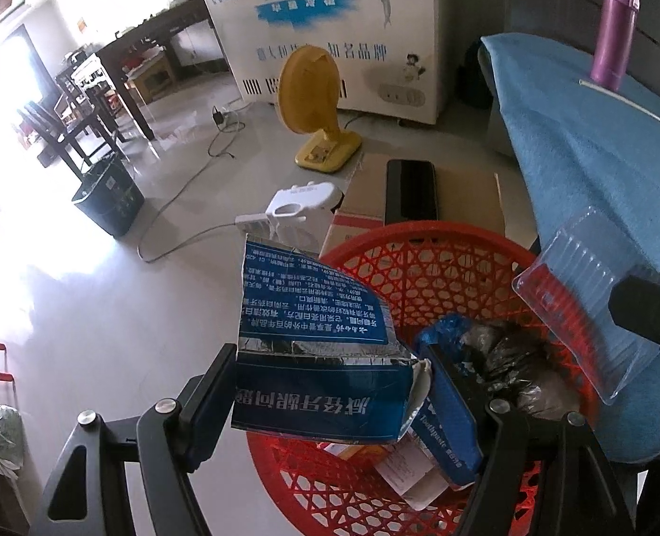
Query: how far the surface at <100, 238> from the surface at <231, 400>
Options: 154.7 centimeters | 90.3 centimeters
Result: 154.7 centimeters
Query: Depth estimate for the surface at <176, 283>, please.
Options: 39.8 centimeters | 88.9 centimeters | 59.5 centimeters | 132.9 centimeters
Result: 88.9 centimeters
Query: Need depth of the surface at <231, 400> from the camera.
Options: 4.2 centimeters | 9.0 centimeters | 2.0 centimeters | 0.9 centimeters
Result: 9.0 centimeters
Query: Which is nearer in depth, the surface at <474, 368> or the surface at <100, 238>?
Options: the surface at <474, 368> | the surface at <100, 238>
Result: the surface at <474, 368>
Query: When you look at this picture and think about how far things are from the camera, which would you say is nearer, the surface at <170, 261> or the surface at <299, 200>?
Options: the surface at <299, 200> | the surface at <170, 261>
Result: the surface at <299, 200>
